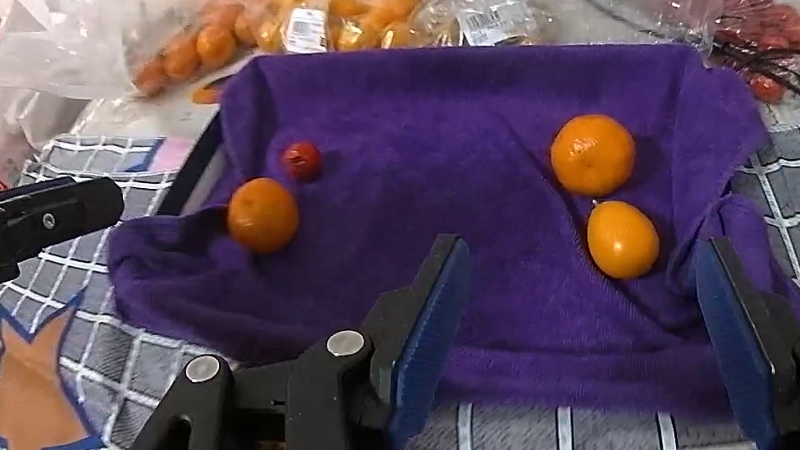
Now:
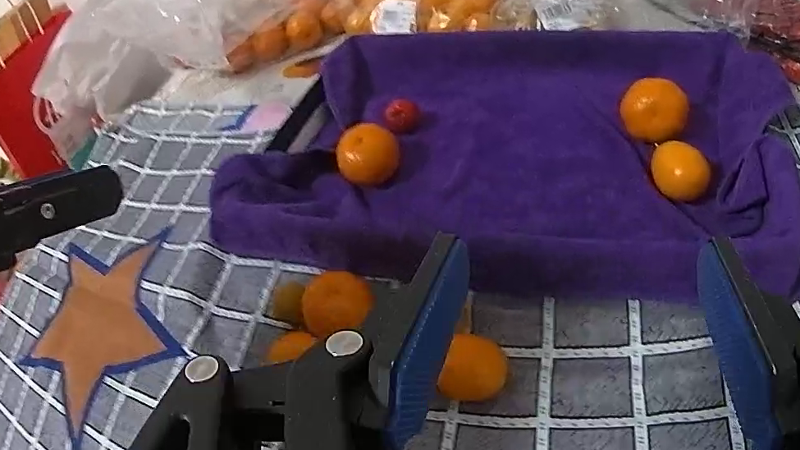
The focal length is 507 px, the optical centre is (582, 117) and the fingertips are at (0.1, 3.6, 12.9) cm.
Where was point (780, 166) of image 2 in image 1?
[747, 238]
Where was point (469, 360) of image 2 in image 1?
out of view
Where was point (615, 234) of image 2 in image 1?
[542, 325]
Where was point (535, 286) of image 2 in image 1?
[449, 390]
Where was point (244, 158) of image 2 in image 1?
[133, 226]
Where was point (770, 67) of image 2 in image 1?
[737, 91]
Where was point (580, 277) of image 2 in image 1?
[497, 389]
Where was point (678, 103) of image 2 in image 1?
[621, 151]
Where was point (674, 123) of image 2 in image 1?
[614, 176]
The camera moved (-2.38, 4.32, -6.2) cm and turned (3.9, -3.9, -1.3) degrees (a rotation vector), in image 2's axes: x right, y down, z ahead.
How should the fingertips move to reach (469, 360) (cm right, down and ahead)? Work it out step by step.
Match in image 1: out of view, so can't triangulate
Estimated depth ≈ 19.6 cm
Right of the camera ≈ -4.8 cm
Down from the camera ≈ 10.4 cm
From the fingertips = (right, down, depth) - fingertips = (-4.8, 10.4, 19.6) - (0.1, 3.6, 12.9) = (-4.9, 6.8, 6.7) cm
Between the fingers? no
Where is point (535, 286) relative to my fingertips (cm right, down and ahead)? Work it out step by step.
Match in image 1: (449, 390)
Lens distortion: too large to triangulate
Estimated depth ≈ 24.0 cm
Right of the camera ≈ -2.3 cm
Down from the camera ≈ 8.3 cm
From the fingertips = (right, down, depth) - fingertips = (-2.3, 8.3, 24.0) - (0.1, 3.6, 12.9) = (-2.4, 4.7, 11.1) cm
Between the fingers? no
